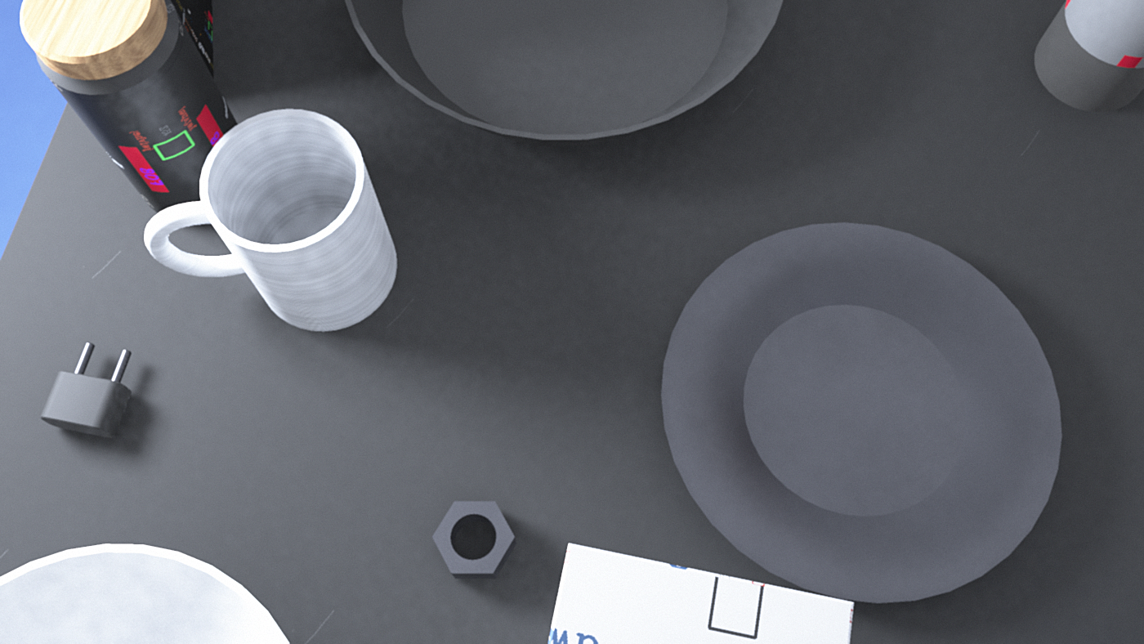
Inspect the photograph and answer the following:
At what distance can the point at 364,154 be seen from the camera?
0.56 m

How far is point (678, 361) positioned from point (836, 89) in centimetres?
19.1

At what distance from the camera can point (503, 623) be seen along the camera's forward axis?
47.0 cm

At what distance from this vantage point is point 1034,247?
540mm

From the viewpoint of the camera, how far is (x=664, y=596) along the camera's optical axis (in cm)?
30.1

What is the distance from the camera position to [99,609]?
452 millimetres

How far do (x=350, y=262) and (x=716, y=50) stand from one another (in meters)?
0.24

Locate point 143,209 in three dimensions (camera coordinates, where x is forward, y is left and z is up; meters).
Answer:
(0.550, 0.226, 0.059)

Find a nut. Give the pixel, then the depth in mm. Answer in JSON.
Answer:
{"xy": [463, 517], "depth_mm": 473}

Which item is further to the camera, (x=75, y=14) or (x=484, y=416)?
(x=484, y=416)

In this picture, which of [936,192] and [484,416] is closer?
[484,416]

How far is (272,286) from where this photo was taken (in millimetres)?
477

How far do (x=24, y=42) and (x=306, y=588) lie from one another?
123.1 cm

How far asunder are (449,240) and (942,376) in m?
0.26

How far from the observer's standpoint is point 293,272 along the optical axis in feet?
1.51

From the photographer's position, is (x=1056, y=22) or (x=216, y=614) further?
(x=1056, y=22)

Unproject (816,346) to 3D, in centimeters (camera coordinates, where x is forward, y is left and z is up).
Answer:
(51.5, -12.1, -1.2)

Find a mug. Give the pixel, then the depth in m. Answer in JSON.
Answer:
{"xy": [288, 203], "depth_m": 0.529}

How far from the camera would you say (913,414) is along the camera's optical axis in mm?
502
